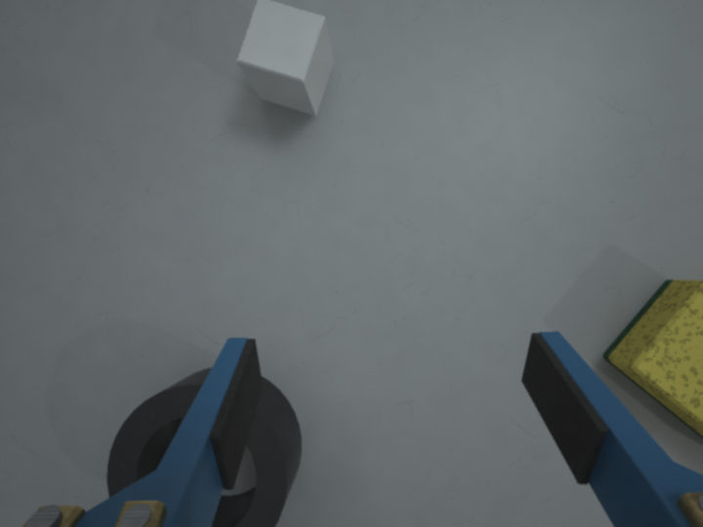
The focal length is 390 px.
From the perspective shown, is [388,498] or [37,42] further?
[37,42]

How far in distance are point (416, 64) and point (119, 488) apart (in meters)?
0.348

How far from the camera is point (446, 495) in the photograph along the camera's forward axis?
0.277 m

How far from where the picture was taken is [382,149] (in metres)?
0.285

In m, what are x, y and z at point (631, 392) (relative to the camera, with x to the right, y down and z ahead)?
(0.195, 0.090, 0.271)

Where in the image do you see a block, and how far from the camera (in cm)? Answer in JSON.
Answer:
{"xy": [287, 56], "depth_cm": 23.7}

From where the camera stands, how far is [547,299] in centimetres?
27.6

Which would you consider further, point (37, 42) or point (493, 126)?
point (37, 42)

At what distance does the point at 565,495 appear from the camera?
27.2cm

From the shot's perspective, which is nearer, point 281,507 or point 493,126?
point 281,507

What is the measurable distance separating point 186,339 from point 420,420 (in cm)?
18.2

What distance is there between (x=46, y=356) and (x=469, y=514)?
33.6 cm

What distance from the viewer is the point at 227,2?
0.295 metres

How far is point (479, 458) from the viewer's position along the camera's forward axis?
0.906 feet

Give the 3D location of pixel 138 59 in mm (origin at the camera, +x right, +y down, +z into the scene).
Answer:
(-164, -157, 298)

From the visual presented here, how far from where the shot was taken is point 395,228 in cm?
28.3

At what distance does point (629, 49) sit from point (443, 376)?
268mm

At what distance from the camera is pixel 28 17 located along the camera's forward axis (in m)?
0.304
